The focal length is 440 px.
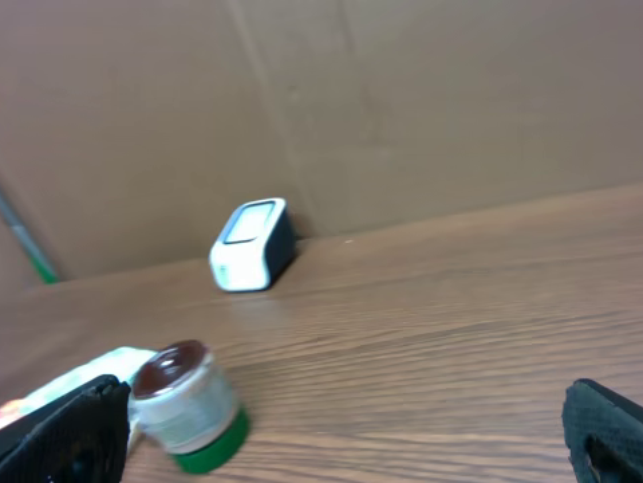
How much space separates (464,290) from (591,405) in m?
0.370

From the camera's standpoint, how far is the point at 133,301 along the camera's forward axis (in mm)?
733

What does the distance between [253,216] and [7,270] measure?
0.738 meters

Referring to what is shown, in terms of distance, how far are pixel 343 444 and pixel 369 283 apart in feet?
0.736

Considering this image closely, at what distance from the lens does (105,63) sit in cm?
70.0

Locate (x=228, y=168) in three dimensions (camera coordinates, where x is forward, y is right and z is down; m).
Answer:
(0.711, -0.147, -0.117)

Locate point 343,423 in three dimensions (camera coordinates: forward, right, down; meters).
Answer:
(0.338, 0.018, 0.141)

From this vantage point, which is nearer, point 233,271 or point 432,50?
point 432,50

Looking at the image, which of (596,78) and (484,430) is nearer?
(484,430)

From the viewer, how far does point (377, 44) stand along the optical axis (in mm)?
532

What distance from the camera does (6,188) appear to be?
0.956 meters

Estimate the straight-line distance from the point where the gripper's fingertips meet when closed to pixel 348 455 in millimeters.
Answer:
245

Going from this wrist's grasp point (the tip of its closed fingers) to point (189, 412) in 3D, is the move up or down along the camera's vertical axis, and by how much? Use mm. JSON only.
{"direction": "down", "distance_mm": 90}

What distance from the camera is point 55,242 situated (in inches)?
38.87

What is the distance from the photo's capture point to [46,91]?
2.548 ft

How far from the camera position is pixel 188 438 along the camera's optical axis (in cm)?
33.0

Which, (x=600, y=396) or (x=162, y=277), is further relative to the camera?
(x=162, y=277)

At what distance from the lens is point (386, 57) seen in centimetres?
53.5

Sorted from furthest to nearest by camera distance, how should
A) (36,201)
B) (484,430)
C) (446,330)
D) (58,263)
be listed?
(58,263) > (36,201) > (446,330) > (484,430)

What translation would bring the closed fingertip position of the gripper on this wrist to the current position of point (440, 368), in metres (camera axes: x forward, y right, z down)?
(0.259, 0.091, 0.070)

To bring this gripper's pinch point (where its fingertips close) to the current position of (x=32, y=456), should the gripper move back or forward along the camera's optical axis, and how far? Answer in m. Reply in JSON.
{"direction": "back", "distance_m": 0.023}

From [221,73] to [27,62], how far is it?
0.374m

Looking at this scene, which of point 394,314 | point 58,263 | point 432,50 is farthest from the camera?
point 58,263

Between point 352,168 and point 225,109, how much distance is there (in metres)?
0.210

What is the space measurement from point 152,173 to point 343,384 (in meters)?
0.563

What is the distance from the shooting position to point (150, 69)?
673 mm

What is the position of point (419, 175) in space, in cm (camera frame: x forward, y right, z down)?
(59.5, 13.8, -9.2)
